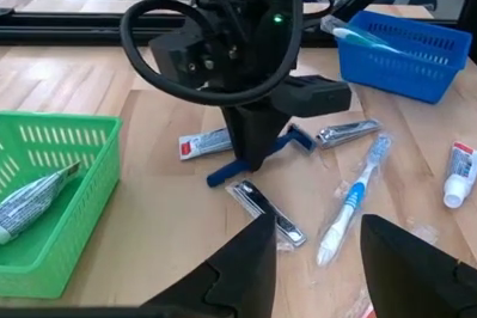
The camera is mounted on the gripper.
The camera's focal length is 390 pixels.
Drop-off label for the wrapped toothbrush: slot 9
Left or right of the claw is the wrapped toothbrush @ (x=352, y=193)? Right
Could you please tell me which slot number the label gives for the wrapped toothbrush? The label gives slot 9.
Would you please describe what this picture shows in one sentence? A black robot arm works over a wooden table with toiletries such as tubes and wrapped toothbrushes, along with a green basket and a blue basket.
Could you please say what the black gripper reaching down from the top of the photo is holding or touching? A blue, razor-like object
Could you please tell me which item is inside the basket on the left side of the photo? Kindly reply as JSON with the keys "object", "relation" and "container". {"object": "white tube", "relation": "in", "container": "green basket"}
